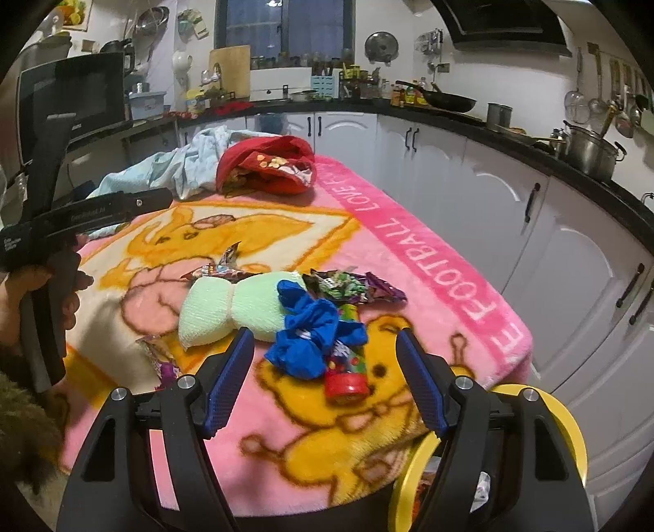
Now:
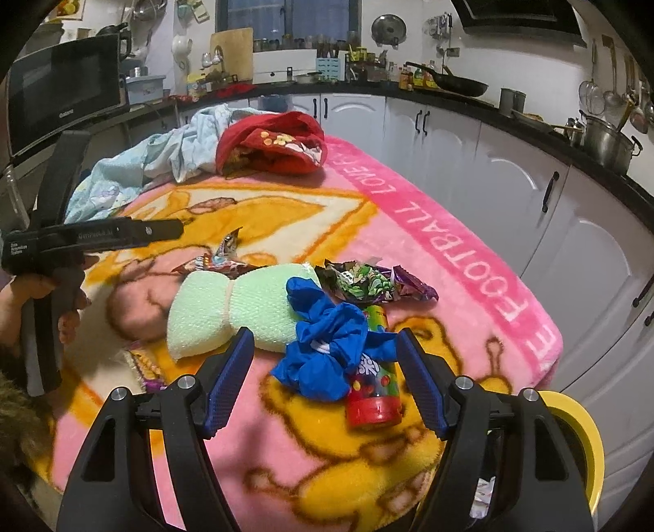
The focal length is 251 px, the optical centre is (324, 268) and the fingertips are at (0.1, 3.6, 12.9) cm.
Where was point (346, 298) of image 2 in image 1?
[326, 298]
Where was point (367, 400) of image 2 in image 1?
[339, 376]
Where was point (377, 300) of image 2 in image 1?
[353, 300]
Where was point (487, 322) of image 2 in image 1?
[453, 320]
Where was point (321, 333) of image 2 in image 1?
[303, 322]
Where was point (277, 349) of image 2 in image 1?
[270, 339]
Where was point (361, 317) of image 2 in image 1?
[334, 310]
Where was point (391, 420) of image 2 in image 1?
[360, 393]
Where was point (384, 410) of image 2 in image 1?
[354, 385]
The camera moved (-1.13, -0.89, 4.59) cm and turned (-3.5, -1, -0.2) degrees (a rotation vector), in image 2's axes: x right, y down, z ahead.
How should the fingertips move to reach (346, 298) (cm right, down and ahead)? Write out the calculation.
In image 1: (326, 298)
Lens distortion: small
With the camera's turn undone = (326, 298) rotated by (3.5, 1, 0.2) degrees = (330, 283)
Disparity in x = 330 - 346 = -16 px
Pixels from centre = 330 - 324 = 6 px
Depth = (focal length * move right - pixels from centre * move ahead) / disparity = (251 * (-1.13) - 6 * 4.59) / (-16) = (-283.63 - 27.54) / (-16) = -311.17 / (-16) = 19.4 cm
Right of the camera = (x - centre x) * depth / focal length = (346 - 324) * 19.4 / 251 = 1.7 cm
Down from the camera = (y - centre y) * depth / focal length = (298 - 268) * 19.4 / 251 = 2.3 cm
From the fingertips = (right, down, depth) - fingertips = (1.7, 2.3, 19.4) - (0.1, 3.6, 12.9) = (1.6, -1.3, 6.5) cm
Between the fingers? no
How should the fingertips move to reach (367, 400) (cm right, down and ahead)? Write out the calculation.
In image 1: (339, 376)
Lens distortion: too large to triangulate
Depth: about 13.3 cm
Right of the camera: about 2.5 cm
Down from the camera: about 7.8 cm
From the fingertips = (right, down, depth) - fingertips = (2.5, 7.8, 13.3) - (0.1, 3.6, 12.9) = (2.4, 4.2, 0.4) cm
Between the fingers? no
